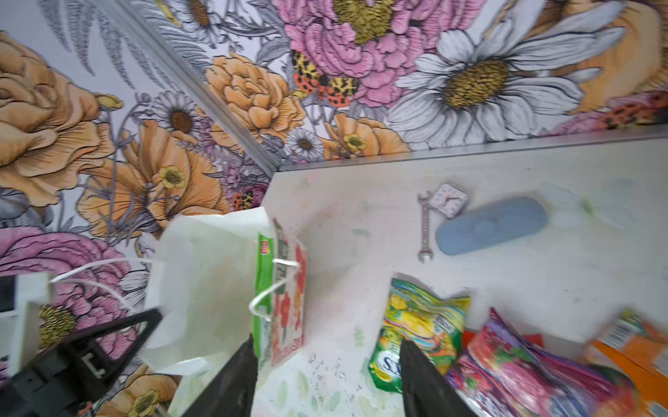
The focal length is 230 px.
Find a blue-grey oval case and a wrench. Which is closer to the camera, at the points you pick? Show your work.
Blue-grey oval case: at (511, 219), depth ≈ 37.4 cm
Wrench: at (425, 254), depth ≈ 44.7 cm
Compare the depths: 37.4 < 44.7
Answer: blue-grey oval case
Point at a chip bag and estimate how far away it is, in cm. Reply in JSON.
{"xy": [425, 319], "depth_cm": 36.5}
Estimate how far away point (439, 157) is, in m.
0.545
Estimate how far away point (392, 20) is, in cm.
37.8
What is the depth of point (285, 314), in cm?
34.4
